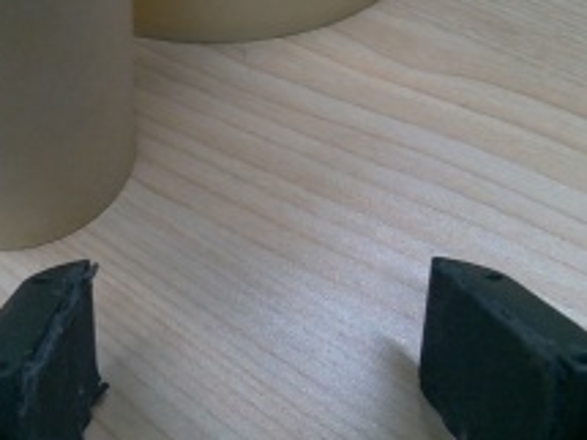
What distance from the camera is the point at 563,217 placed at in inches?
5.36

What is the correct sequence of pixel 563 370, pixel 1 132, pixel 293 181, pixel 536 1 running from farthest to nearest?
pixel 536 1, pixel 293 181, pixel 1 132, pixel 563 370

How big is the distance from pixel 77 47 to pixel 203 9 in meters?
0.064

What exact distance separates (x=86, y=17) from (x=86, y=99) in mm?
15

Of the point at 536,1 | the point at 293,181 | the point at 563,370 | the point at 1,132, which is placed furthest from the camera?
the point at 536,1

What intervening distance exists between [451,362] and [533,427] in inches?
0.72

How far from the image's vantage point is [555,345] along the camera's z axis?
0.069 metres

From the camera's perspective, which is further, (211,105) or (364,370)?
(211,105)

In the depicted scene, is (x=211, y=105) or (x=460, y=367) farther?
(x=211, y=105)

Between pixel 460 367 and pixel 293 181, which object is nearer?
pixel 460 367

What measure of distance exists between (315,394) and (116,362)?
0.121ft

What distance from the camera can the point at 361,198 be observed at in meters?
0.133

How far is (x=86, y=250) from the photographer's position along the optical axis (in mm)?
117

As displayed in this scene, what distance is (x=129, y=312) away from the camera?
0.111 meters

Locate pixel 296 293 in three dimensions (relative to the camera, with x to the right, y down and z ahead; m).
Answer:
(0.000, 0.015, 0.118)

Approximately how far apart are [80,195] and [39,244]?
0.015m

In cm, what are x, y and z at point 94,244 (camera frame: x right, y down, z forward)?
(-4.1, 0.5, 11.8)

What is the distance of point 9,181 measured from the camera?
0.098 metres

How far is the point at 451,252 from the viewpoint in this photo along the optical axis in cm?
12.8

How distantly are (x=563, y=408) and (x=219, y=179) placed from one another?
0.085 metres

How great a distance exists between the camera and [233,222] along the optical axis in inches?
4.94

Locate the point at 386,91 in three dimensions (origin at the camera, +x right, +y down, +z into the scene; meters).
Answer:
(0.022, -0.031, 0.152)

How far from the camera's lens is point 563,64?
0.540 ft
